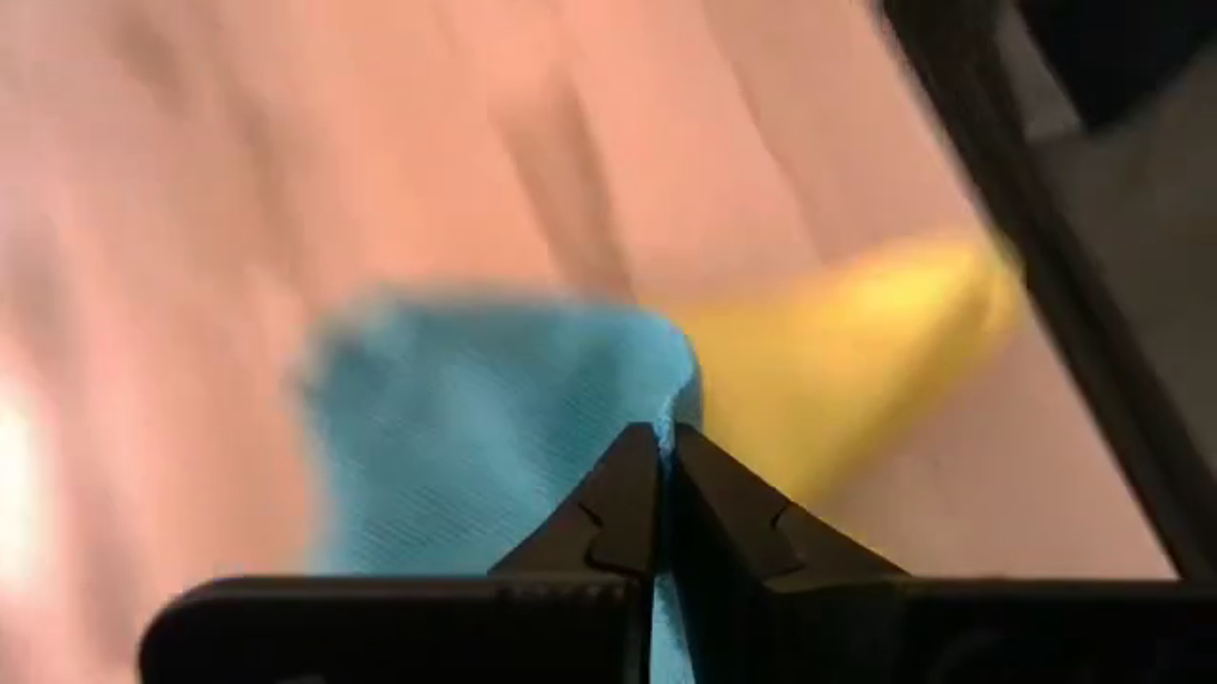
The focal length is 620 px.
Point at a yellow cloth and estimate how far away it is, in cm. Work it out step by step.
Position in the image: (833, 354)
Edge pixels: (705, 415), (1009, 329)
Size in the image = sqrt((1009 - 705)^2 + (415 - 329)^2) = 316 px
Physical size ≈ 9.1 cm
Distance from the camera = focal length * physical size / size in the image = 620 * 9.1 / 316 = 17.9 cm
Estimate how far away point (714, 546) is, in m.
0.072
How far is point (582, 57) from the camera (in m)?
0.206
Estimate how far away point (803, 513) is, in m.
0.071
